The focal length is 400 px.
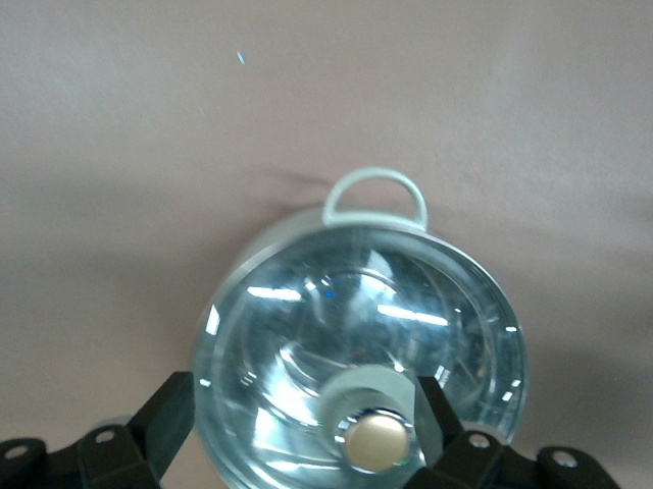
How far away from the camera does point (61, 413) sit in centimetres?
41.0

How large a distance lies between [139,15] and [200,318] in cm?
28.4

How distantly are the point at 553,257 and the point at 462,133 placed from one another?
0.532 feet

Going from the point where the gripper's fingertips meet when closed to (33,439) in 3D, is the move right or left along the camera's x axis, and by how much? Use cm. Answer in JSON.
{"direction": "left", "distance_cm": 6.8}

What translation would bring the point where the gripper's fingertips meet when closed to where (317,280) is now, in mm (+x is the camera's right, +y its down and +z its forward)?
(1, -38, 141)

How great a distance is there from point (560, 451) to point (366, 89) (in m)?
0.337

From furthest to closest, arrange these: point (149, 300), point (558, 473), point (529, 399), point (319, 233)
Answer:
point (529, 399) > point (149, 300) > point (319, 233) > point (558, 473)

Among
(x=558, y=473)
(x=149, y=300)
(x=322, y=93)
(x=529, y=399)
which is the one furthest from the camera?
(x=529, y=399)

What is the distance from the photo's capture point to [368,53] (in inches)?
14.28

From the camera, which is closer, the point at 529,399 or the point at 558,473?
the point at 558,473

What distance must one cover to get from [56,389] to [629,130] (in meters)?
0.638

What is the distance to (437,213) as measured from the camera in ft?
1.293

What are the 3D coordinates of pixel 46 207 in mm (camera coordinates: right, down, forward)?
(-269, -39, 371)

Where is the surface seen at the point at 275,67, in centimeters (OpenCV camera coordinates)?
(-4.9, -16.6, 36.0)

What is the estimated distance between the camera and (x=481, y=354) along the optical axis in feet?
0.991

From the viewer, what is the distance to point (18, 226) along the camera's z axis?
373mm

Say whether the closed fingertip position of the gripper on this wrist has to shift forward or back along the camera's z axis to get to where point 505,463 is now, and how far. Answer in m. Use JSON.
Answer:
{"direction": "back", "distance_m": 0.062}

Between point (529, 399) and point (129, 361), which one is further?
point (529, 399)

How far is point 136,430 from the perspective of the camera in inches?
4.51

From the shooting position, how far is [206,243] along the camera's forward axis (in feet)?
1.267

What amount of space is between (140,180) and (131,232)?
5.1 cm

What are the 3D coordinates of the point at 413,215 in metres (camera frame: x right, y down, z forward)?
(0.083, -0.033, 0.394)

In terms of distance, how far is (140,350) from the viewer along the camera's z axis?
15.83 inches

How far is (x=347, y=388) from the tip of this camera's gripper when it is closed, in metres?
0.084

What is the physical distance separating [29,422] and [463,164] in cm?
51.8

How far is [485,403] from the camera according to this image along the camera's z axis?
1.011 ft

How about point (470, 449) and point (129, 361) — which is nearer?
point (470, 449)
